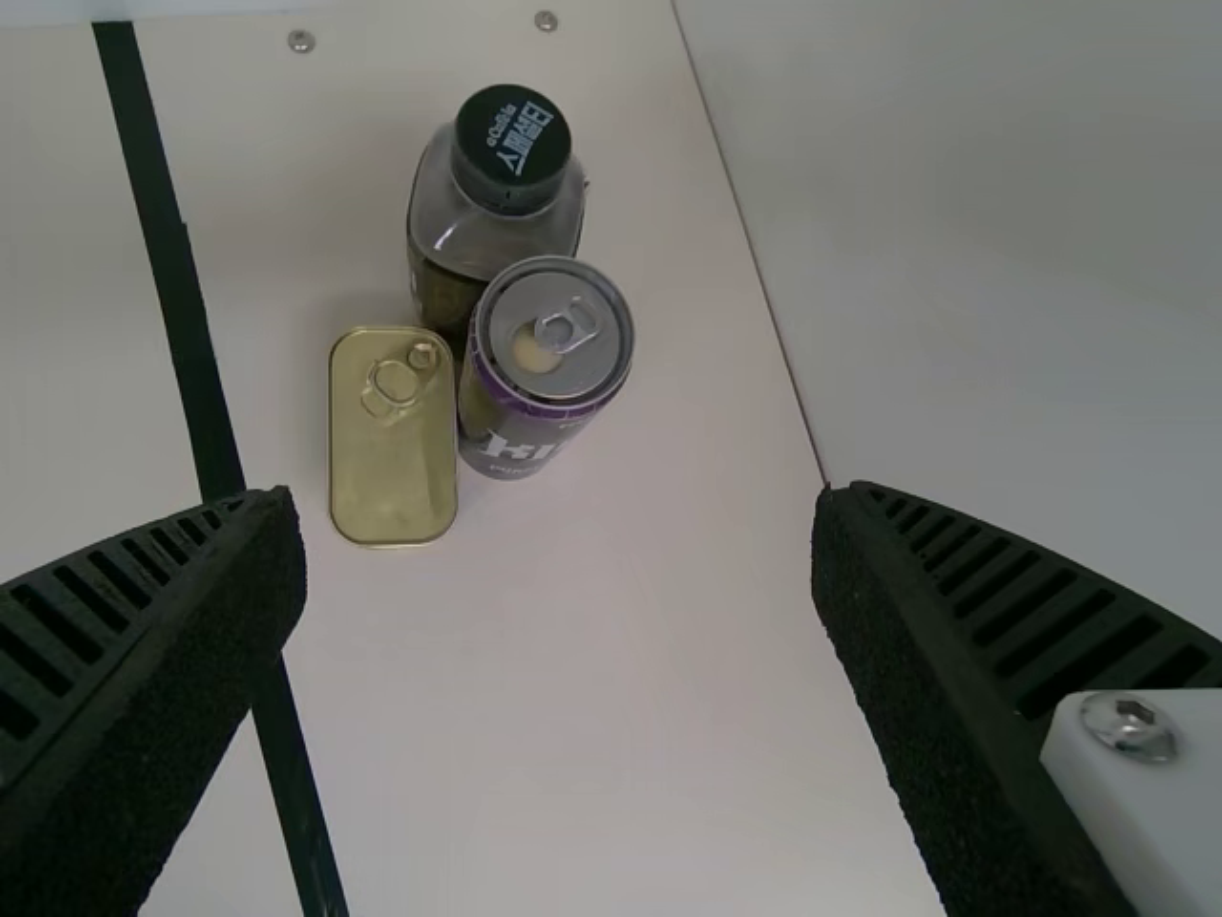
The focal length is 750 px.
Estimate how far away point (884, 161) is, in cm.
33.8
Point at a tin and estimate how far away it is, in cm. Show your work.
Pixel: (392, 463)
Edges: (392, 327), (392, 545)
Size in pixels = 545 - 327 = 218 px
True size ≈ 10.0 cm
Distance = focal length * true size / size in pixels = 750 * 10.0 / 218 = 34.4 cm
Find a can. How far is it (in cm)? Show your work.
Pixel: (548, 335)
Edges: (468, 358), (623, 382)
Size in pixels = sqrt((623 - 468)^2 + (382 - 358)^2) = 157 px
True size ≈ 5.3 cm
Distance = focal length * true size / size in pixels = 750 * 5.3 / 157 = 25.3 cm
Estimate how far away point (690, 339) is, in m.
0.434
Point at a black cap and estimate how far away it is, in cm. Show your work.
Pixel: (510, 134)
Edges: (492, 209), (526, 88)
Size in pixels = sqrt((526 - 492)^2 + (209 - 88)^2) = 126 px
True size ≈ 4.2 cm
Distance = focal length * true size / size in pixels = 750 * 4.2 / 126 = 25.0 cm
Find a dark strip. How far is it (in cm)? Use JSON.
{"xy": [214, 447], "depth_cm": 36.0}
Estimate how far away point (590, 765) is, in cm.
37.7
